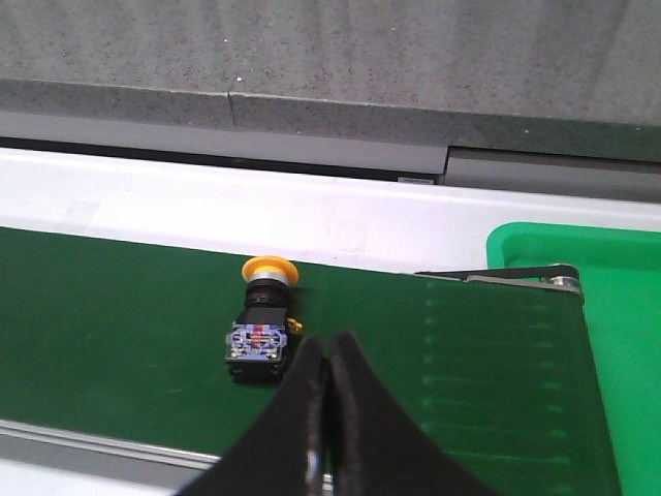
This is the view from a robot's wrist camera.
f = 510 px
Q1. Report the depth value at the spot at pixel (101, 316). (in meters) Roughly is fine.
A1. Close to 0.34 m.

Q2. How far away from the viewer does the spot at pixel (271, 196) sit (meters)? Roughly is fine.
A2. Approximately 0.53 m.

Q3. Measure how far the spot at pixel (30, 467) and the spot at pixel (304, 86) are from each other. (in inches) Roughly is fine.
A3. Straight line: 15 in.

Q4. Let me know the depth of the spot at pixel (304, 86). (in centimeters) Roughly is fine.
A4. I'd estimate 51 cm.

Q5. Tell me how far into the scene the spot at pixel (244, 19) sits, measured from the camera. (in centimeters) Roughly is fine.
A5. Approximately 62 cm.

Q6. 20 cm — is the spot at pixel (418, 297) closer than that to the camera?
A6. No

